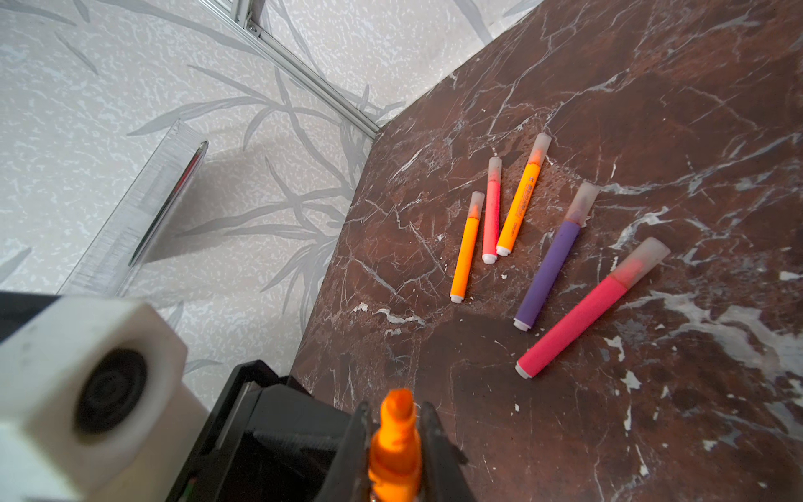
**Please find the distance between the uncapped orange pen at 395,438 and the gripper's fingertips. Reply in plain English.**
Distance from the fingertips to the uncapped orange pen at 395,438: 1.2 in.

